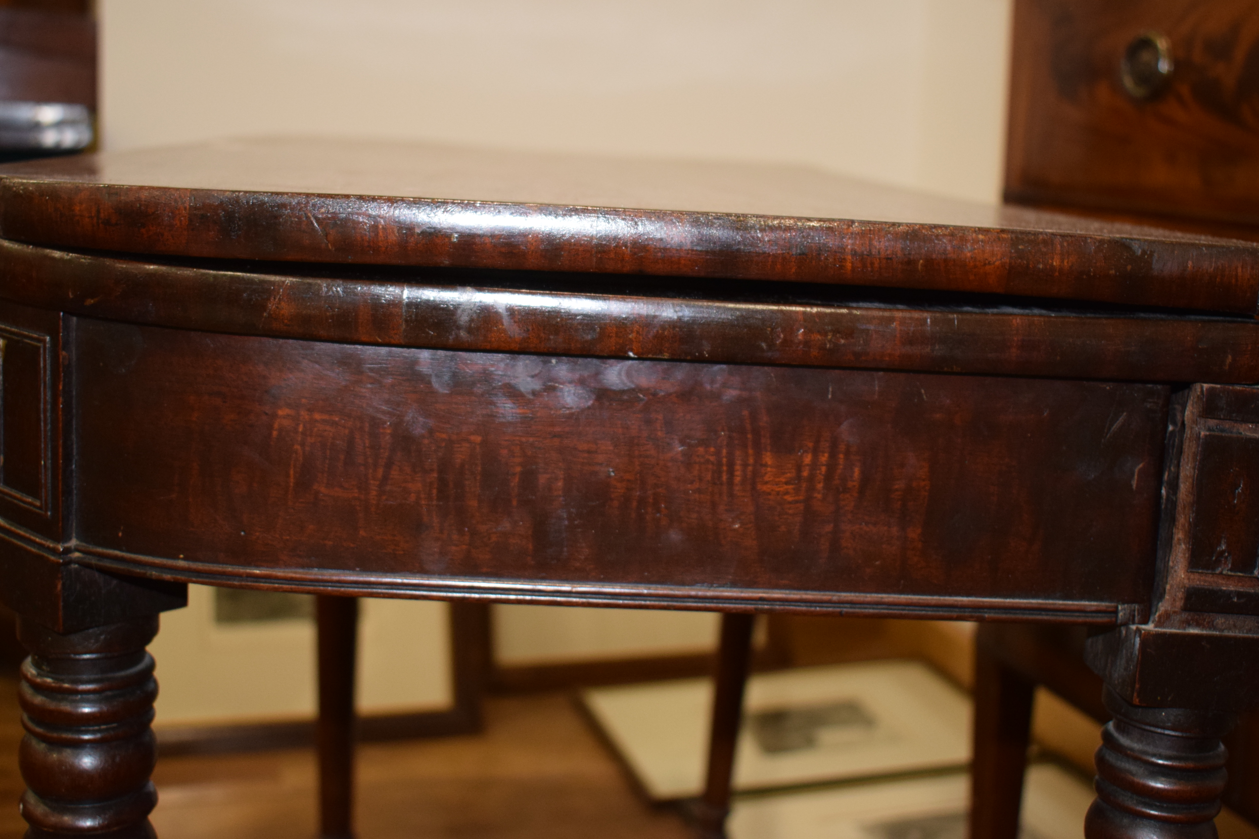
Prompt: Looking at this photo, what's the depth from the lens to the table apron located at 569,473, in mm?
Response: Around 672 mm.

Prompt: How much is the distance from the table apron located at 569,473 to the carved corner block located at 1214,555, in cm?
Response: They're about 21.8 cm apart.

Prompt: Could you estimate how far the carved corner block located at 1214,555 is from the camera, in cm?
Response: Approximately 67.4 cm.

